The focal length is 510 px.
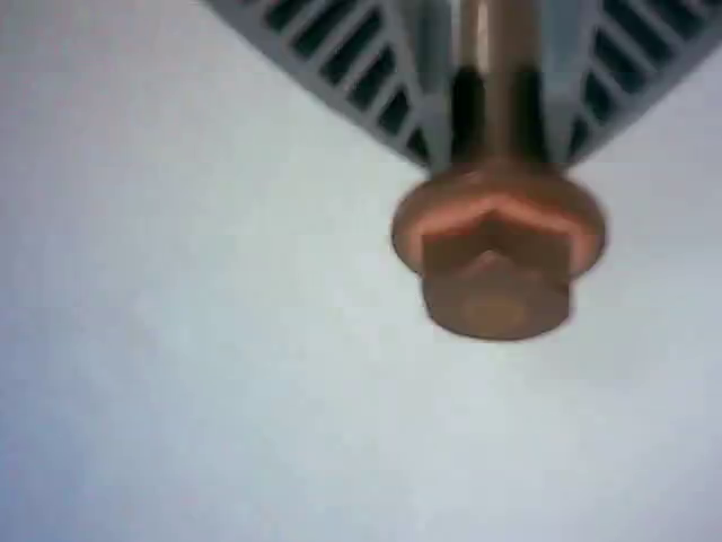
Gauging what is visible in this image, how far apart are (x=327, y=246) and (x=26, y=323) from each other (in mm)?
107

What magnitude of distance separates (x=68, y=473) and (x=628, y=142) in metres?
0.221

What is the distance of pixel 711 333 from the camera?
0.151 metres

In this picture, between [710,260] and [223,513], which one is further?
[223,513]

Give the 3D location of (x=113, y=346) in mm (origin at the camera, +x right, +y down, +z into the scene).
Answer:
(-83, 25, 172)

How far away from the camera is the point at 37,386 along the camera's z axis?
0.181m

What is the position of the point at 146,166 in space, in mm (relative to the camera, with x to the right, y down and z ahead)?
(-62, -30, 147)

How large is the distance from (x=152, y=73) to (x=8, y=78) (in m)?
0.042

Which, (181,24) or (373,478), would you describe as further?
(373,478)

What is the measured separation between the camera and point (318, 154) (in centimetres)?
14.2

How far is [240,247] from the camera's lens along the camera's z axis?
0.155m

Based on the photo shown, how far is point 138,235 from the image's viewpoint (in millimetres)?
156

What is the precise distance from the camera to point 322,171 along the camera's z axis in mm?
143

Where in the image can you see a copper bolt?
(496, 255)

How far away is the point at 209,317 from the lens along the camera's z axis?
0.541 ft

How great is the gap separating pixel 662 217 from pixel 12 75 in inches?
7.16

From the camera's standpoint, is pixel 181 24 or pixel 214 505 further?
pixel 214 505

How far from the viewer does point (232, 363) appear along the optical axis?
0.171 metres
